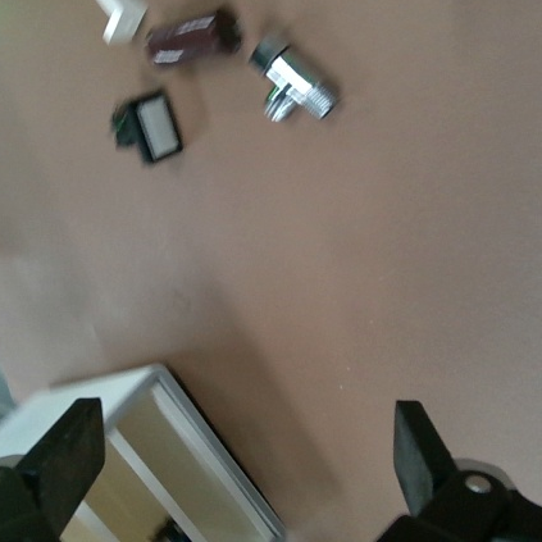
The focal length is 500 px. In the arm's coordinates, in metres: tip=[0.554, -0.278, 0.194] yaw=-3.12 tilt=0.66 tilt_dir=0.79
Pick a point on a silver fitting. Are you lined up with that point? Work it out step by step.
Silver fitting: at (296, 81)
Spot straight below the gripper: (416, 195)
Gap right in the picture: about -0.076 m
Gap up in the picture: about 0.067 m
Picture right, in the arm's axes = (cos(yaw), sin(yaw)) = (cos(-3.12), sin(-3.12)) = (-1.000, -0.022)
Picture up, in the arm's axes = (-sin(yaw), cos(yaw)) = (0.022, -1.000)
Move = gap right * picture right + gap up * picture up = -0.076 * (-1.000, -0.022) + 0.067 * (0.022, -1.000) = (0.077, -0.065) m
New position = tip + move = (0.554, -0.278) + (0.077, -0.065) = (0.631, -0.343) m
Length of the move = sqrt(0.077^2 + (-0.065)^2) = 0.101 m
Lined up (within 0.02 m)? 0.101 >= 0.02, so no
